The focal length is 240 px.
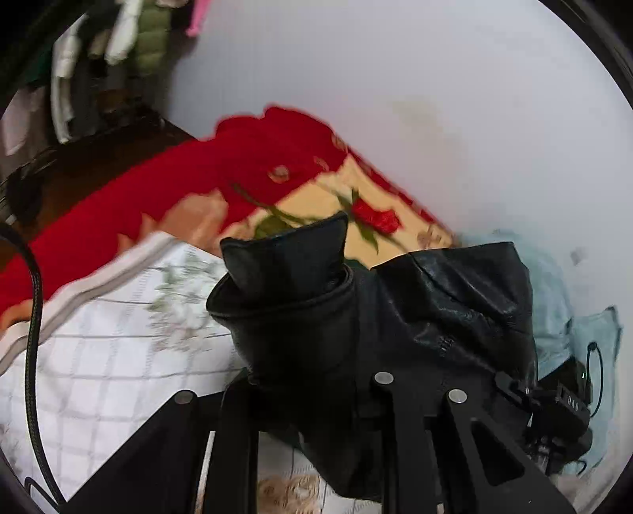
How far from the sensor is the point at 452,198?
2.385ft

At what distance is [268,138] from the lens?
2.116 ft

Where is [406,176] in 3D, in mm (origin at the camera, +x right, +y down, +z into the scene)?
(303, -300, 757)

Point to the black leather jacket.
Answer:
(396,316)

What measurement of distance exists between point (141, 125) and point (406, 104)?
54.35 inches

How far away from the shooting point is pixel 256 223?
46.1 cm

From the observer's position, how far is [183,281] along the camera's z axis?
0.332m

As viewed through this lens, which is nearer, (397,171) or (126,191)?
(126,191)

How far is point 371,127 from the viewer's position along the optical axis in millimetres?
704

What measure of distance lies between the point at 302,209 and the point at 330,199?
0.113 meters

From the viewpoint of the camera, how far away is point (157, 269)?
1.039 ft

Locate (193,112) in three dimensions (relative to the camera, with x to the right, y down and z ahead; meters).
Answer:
(-0.636, -0.764, 0.920)

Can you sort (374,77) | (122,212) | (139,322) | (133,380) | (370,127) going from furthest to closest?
(370,127), (374,77), (122,212), (139,322), (133,380)

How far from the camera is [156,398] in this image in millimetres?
222

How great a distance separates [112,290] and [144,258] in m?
0.077

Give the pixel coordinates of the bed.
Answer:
(99, 356)

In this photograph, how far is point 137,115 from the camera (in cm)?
94.6

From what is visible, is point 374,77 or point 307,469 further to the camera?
point 374,77

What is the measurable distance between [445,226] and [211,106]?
3.735 feet
